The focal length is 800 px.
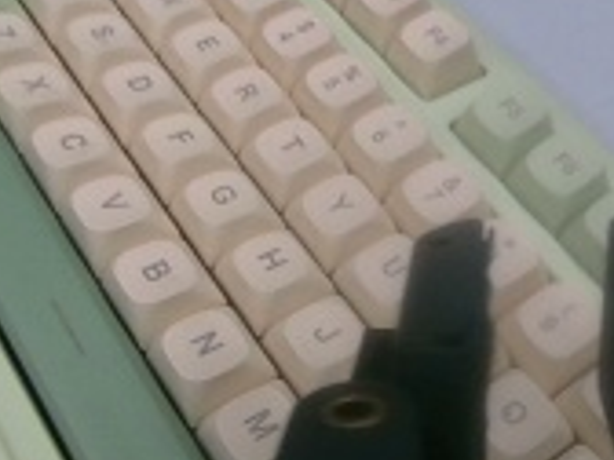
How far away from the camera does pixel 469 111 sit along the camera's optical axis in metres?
0.181

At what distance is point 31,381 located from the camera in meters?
0.157

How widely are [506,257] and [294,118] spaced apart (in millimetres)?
60

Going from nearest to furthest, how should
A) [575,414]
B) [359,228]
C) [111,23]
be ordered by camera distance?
[575,414] → [359,228] → [111,23]

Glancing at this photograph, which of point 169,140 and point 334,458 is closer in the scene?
point 334,458

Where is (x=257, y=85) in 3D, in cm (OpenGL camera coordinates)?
(-1.0, 3.3, -18.9)

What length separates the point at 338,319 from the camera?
0.151 metres

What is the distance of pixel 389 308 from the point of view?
0.501 feet

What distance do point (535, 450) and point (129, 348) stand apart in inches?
2.97

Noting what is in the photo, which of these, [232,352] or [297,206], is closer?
[232,352]

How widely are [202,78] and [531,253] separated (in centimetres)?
8.7

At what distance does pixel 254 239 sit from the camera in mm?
163

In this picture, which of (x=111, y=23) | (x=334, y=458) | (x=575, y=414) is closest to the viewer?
(x=334, y=458)

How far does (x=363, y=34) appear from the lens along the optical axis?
0.205 metres

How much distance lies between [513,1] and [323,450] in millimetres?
231

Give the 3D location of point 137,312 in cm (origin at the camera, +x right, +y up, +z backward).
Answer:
(-3.0, -1.5, -15.5)

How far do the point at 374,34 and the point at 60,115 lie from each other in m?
0.074

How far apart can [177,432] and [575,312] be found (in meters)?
0.076

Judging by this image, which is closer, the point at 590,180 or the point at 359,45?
the point at 590,180

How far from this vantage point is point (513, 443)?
5.34 inches

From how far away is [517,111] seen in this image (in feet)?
0.578

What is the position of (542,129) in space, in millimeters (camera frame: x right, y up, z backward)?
(53, 23, -174)

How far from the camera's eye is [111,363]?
0.488 feet
